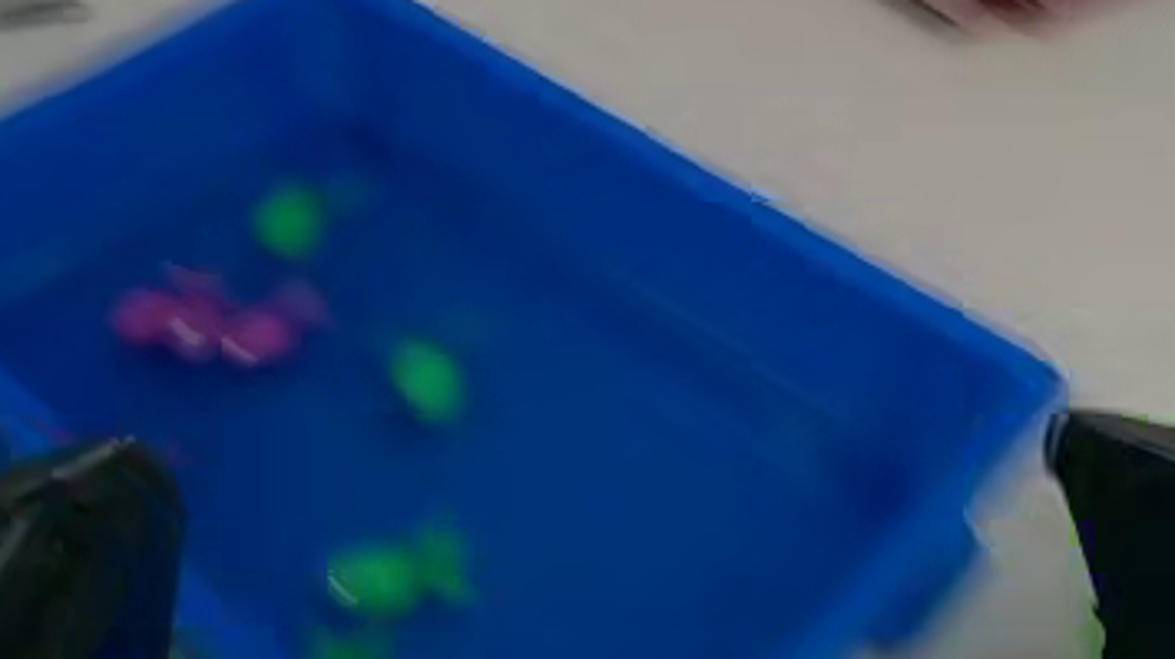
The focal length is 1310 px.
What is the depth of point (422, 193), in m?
0.437
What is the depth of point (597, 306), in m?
0.402
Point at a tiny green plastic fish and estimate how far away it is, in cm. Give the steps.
Pixel: (375, 577)
Opposite edges: (329, 590), (461, 562)
Size in pixels = √((461 − 329)² + (590 − 562)²) = 135 px
True size ≈ 3.5 cm
Distance = focal length × true size / size in pixels = 1310 × 3.5 / 135 = 34.0 cm
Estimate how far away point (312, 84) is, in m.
0.446
